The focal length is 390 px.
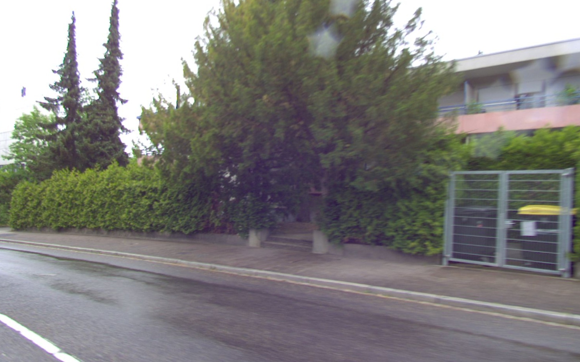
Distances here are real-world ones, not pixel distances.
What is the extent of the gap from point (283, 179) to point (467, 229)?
6.13 m

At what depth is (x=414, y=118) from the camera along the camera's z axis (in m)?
8.51

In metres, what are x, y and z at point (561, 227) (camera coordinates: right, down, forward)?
(5.36, 0.89, 8.03)

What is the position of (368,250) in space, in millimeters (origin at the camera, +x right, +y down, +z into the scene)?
(2034, 1769, 10264)

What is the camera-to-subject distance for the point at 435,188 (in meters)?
9.16

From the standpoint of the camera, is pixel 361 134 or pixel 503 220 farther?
pixel 503 220

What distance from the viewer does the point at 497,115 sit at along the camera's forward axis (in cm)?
1717

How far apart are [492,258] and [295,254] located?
480cm

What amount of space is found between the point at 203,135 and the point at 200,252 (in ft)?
12.8

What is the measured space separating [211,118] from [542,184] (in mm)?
7957

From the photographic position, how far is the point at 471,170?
10.3 metres

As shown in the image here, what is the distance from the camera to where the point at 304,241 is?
470 inches

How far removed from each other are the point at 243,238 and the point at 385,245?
4883mm

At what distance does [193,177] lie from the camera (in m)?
13.9

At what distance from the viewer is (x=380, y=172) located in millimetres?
9114

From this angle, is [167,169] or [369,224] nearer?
[369,224]

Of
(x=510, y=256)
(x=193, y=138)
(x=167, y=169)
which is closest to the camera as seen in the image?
(x=510, y=256)

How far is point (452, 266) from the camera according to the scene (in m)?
8.91

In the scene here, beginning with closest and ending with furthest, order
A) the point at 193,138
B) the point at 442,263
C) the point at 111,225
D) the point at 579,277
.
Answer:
the point at 579,277, the point at 442,263, the point at 193,138, the point at 111,225

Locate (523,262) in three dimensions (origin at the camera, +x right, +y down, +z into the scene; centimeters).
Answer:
(482, 164, 831)

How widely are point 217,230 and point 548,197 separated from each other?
32.6 feet

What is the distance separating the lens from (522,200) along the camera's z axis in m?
9.51

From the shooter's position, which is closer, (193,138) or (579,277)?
(579,277)
